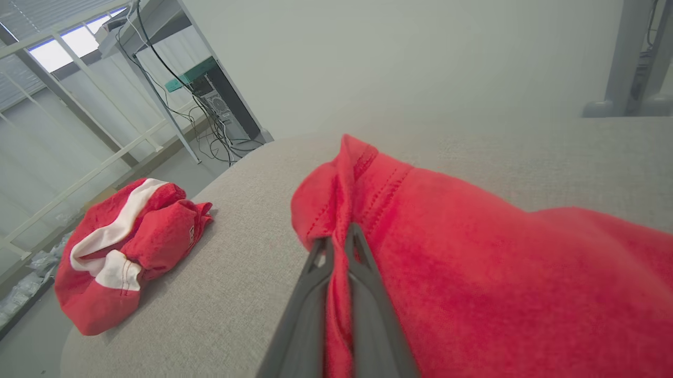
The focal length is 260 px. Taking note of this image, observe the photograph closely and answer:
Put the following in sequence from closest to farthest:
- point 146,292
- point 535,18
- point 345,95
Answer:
1. point 146,292
2. point 535,18
3. point 345,95

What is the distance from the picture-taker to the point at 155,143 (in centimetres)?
206.6

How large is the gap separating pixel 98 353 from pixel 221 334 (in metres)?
0.18

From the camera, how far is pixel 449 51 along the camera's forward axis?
0.47 metres

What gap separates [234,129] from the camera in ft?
4.99

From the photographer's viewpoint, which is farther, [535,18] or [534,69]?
[534,69]

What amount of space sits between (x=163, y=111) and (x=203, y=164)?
1.202 feet

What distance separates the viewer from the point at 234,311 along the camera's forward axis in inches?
8.26

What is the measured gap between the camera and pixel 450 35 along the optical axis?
447 millimetres

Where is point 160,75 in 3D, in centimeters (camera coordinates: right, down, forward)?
(-129.2, -98.7, 186.1)

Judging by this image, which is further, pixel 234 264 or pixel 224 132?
pixel 224 132

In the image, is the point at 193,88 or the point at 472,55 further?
the point at 193,88

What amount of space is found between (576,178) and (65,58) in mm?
2608

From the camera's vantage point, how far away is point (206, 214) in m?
0.36

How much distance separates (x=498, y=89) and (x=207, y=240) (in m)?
0.54

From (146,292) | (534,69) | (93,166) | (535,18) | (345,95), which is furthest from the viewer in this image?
(93,166)

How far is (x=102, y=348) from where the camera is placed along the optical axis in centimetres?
26.3

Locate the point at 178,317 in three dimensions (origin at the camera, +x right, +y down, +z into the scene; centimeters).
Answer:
(-14.4, 9.9, 23.4)

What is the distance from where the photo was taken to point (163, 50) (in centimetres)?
192.7

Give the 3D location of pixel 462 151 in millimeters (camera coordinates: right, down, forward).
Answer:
(119, -55, 242)

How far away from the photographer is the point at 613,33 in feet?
1.10

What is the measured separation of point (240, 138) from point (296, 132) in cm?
85.2

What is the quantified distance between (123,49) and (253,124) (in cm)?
68.5
